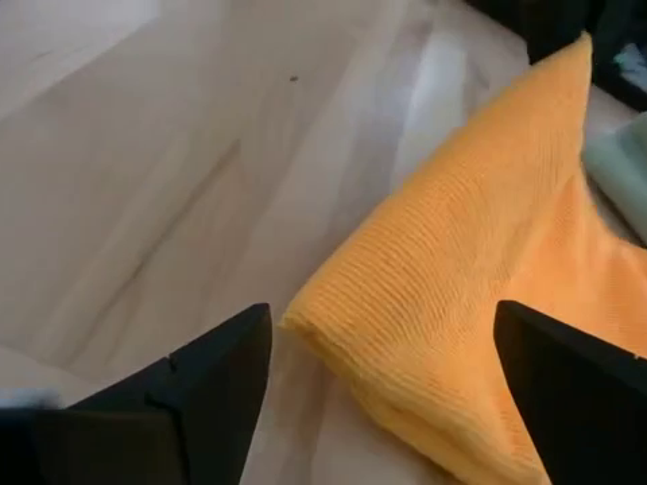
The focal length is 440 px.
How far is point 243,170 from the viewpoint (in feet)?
0.601

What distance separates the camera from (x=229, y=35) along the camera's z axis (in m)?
0.237

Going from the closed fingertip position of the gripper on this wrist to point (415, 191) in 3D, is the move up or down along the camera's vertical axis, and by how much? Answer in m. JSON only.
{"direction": "up", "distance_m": 0.034}

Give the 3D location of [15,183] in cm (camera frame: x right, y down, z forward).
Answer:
(-9.7, -1.9, 14.1)

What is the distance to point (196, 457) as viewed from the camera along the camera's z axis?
6.5 cm

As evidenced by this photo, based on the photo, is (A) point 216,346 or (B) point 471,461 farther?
(B) point 471,461

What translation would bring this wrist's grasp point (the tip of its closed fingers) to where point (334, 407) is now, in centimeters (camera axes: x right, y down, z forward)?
(-1.1, 3.4, 3.0)

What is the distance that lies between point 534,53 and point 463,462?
145 millimetres

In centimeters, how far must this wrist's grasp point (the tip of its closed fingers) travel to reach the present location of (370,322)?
0.6

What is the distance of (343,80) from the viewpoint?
25.6cm

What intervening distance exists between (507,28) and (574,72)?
35.3 centimetres

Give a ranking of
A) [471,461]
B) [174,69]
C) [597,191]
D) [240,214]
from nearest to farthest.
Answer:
[471,461] → [240,214] → [174,69] → [597,191]

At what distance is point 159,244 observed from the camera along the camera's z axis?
0.148 meters

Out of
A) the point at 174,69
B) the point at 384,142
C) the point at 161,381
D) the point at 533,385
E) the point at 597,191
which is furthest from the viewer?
the point at 597,191

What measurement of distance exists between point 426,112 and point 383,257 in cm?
18.4

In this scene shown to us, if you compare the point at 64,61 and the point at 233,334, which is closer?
the point at 233,334

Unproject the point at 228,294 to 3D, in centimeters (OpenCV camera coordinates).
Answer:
(-3.1, 1.7, 14.7)

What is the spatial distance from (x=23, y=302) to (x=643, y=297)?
0.256 meters

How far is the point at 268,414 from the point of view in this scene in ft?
0.425

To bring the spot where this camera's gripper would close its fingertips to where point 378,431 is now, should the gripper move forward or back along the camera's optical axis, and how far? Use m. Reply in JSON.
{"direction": "forward", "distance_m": 0.031}

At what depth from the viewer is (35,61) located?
0.174 meters

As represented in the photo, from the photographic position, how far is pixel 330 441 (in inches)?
5.18

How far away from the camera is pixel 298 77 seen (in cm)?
23.8

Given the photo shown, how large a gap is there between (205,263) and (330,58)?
170 millimetres

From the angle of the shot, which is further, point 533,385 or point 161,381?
point 533,385

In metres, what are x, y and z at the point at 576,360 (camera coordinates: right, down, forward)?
(0.044, 0.020, 0.074)

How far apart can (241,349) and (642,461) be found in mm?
65
